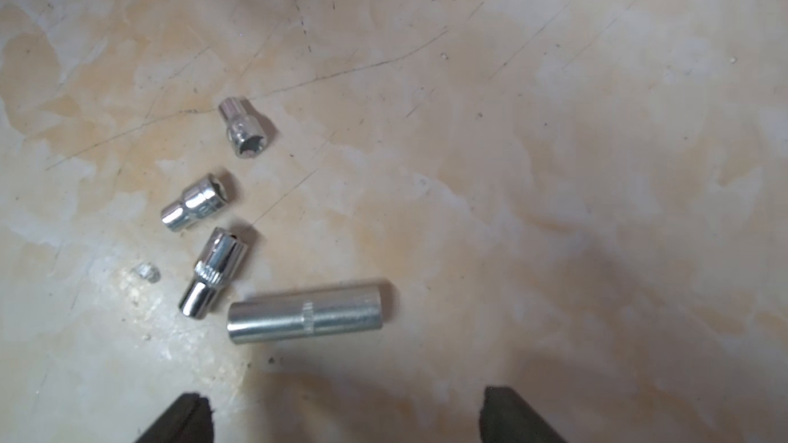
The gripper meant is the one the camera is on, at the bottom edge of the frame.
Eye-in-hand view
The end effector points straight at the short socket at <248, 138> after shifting 1.2 inches left and 2.0 inches up.
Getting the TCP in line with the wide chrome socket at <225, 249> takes 1.4 inches left and 0.9 inches up.
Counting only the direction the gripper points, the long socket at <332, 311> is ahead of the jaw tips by 1.0 inches.
